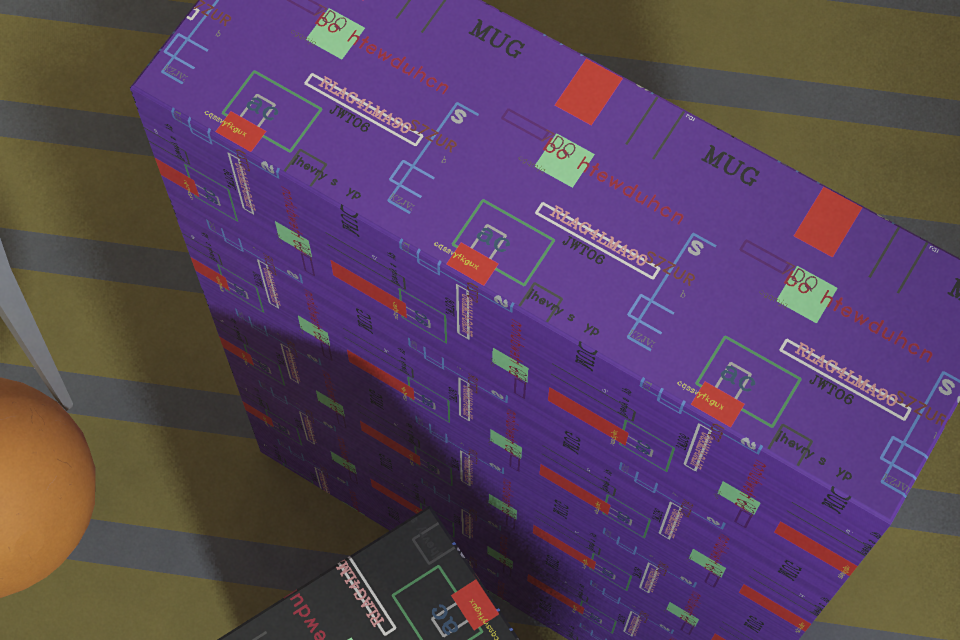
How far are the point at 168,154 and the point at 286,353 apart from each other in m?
0.108

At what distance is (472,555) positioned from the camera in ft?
2.037

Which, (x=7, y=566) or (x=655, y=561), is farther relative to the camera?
(x=7, y=566)

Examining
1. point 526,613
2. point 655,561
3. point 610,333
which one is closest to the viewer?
point 610,333

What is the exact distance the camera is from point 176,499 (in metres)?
0.667

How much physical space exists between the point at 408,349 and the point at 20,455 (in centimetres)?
13.4

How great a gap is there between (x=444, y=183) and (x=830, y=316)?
89 mm

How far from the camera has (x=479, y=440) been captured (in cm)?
49.9

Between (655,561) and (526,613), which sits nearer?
(655,561)

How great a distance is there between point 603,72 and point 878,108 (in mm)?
335

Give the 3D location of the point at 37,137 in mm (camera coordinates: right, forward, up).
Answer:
(-172, 720, 71)

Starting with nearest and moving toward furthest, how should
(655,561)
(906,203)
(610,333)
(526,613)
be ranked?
(610,333), (655,561), (526,613), (906,203)

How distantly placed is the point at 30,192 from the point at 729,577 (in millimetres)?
354

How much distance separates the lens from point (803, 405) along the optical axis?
38.9cm

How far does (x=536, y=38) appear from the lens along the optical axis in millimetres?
421

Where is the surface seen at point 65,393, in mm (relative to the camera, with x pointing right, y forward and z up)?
(-125, 557, -22)

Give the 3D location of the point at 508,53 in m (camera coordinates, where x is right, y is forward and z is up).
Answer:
(0.006, 0.419, 0.060)

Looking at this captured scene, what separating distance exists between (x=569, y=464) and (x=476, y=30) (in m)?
0.116

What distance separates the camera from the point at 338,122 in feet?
1.355

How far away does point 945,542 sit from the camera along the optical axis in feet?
2.172

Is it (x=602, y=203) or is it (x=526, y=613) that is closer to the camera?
(x=602, y=203)

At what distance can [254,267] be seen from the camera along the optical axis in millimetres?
481

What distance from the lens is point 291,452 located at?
25.36 inches
